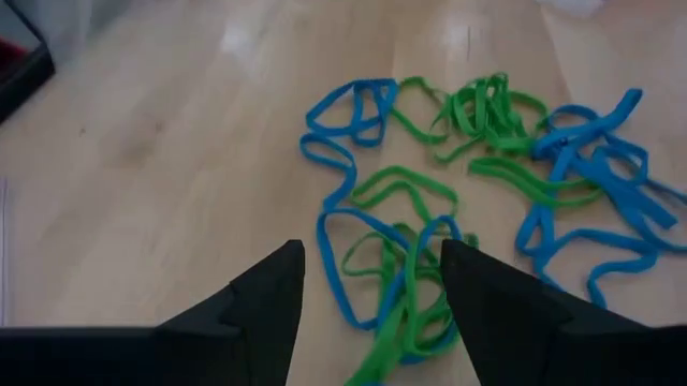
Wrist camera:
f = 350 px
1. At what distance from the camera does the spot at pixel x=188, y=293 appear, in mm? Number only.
189
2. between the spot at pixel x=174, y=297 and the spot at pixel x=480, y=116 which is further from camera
spot at pixel x=480, y=116
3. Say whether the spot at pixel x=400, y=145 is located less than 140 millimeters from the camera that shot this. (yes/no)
No
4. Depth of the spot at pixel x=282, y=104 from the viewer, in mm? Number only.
276
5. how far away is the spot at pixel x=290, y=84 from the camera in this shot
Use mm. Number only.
291
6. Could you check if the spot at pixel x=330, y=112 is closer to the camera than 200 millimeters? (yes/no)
No
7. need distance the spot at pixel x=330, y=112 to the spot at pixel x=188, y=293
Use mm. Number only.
158
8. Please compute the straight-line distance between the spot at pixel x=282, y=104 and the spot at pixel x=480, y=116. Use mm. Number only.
148
